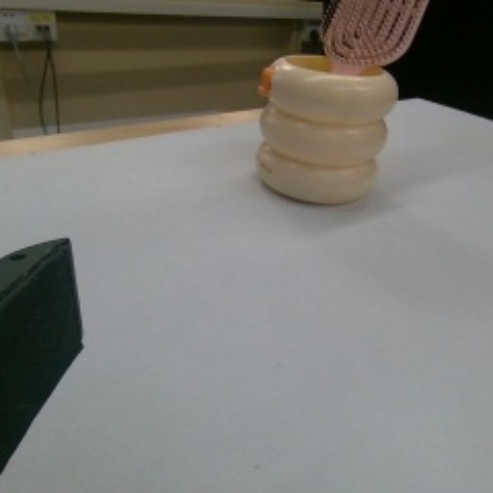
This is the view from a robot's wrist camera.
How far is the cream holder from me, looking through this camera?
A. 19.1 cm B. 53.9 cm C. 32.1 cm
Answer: C
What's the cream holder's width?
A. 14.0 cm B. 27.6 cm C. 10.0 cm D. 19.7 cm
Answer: C
